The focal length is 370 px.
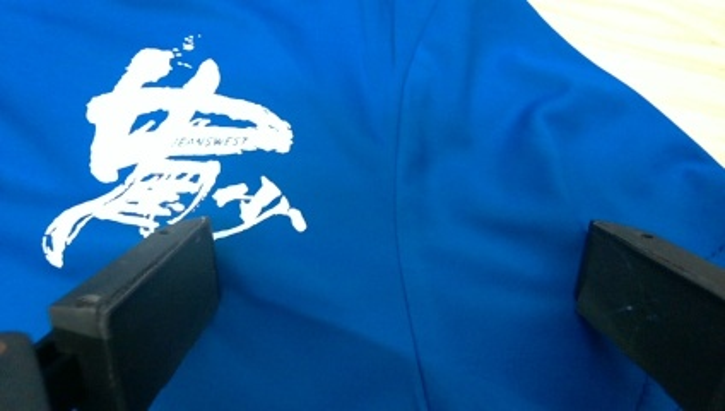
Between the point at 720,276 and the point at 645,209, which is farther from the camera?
the point at 645,209

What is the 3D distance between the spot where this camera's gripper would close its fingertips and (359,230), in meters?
0.017

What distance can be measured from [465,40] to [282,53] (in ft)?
0.216

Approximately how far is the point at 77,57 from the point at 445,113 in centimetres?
13.1

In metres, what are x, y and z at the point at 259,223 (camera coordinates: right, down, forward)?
(-0.027, 0.005, 0.099)

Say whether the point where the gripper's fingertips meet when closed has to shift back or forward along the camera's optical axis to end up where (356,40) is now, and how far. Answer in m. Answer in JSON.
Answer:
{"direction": "forward", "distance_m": 0.019}

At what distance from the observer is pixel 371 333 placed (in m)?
0.092

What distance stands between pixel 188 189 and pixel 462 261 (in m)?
0.080

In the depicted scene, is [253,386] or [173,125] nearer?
[253,386]

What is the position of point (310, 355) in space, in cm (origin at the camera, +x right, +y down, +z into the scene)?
(-1.3, 3.7, 9.2)

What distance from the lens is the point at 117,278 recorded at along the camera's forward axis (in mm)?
61

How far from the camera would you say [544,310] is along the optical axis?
9.3cm

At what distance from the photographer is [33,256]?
0.096 m

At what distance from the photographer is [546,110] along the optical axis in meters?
0.116

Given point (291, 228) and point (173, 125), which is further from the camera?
point (173, 125)

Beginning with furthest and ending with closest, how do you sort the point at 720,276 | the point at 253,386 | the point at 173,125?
the point at 173,125 → the point at 253,386 → the point at 720,276

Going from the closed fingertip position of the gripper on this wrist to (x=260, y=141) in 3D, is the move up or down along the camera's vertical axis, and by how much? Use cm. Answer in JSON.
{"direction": "up", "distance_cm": 2.8}

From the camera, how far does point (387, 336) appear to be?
0.303 feet

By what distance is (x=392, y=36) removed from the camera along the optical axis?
131 mm

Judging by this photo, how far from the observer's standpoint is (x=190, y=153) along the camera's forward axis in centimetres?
12.4

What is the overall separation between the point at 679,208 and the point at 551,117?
0.041m

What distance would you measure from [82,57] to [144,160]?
48mm

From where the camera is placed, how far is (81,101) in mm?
128

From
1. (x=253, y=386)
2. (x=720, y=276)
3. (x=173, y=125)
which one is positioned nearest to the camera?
(x=720, y=276)

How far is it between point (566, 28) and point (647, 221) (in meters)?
0.078

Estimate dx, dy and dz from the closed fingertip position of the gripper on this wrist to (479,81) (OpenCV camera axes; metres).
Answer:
(0.028, -0.045, 0.002)

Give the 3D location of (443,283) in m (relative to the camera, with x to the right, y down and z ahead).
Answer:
(0.021, 0.020, 0.095)
